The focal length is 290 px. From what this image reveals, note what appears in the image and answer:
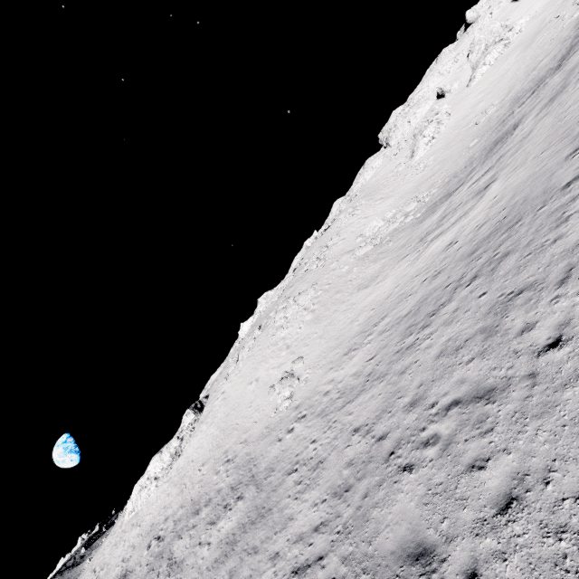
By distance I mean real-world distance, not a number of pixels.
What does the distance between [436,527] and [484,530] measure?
1.16m

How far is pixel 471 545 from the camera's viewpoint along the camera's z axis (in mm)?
5621

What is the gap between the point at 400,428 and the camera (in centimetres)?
997

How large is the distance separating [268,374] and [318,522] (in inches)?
737

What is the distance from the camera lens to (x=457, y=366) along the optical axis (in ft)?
31.7

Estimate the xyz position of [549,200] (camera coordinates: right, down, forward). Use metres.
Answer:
(10.77, -3.69, 11.98)

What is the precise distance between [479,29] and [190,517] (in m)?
85.8

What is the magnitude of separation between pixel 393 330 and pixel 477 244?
20.1 feet

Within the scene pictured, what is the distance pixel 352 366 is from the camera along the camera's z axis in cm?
1753

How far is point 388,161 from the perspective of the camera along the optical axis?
55.0 meters

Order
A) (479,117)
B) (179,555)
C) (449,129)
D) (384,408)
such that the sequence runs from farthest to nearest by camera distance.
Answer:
(449,129), (479,117), (179,555), (384,408)

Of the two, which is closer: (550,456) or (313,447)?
(550,456)

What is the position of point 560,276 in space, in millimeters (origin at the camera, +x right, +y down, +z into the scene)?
(8087, -392, 8641)

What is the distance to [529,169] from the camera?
15766 mm

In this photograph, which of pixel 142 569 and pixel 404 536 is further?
pixel 142 569

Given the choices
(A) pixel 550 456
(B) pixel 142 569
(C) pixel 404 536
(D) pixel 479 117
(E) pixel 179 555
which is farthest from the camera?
(D) pixel 479 117

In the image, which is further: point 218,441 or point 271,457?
point 218,441

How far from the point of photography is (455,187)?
1022 inches

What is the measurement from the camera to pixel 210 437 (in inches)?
1177

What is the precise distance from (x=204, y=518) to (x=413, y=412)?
16.7 m

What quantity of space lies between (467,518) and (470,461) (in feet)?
4.05

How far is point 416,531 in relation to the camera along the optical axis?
678 cm

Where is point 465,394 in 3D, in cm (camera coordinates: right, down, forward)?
(516, 309, 848)
